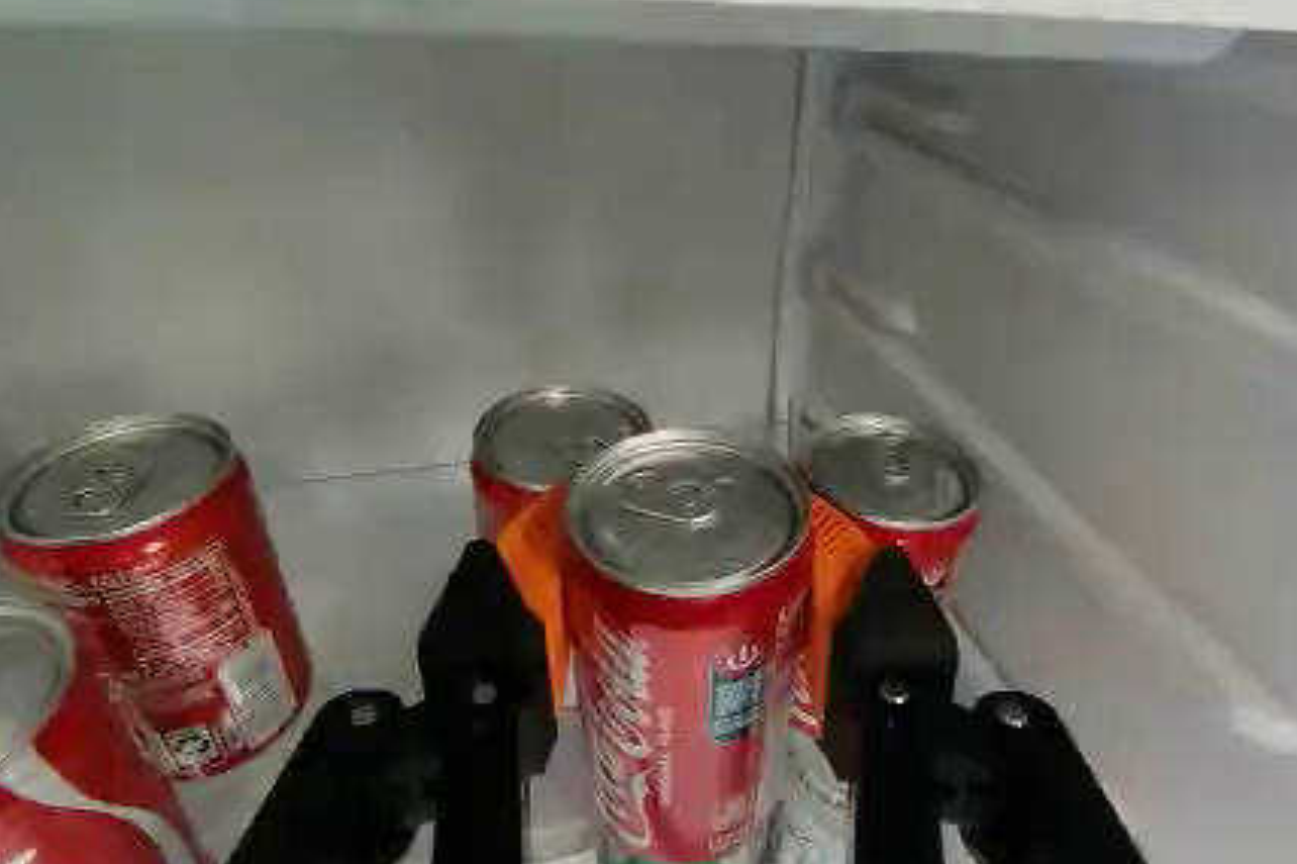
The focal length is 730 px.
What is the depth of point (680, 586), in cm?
14.5
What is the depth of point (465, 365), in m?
0.39
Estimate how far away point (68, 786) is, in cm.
14.0
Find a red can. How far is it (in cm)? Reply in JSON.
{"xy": [683, 516], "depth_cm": 16.1}
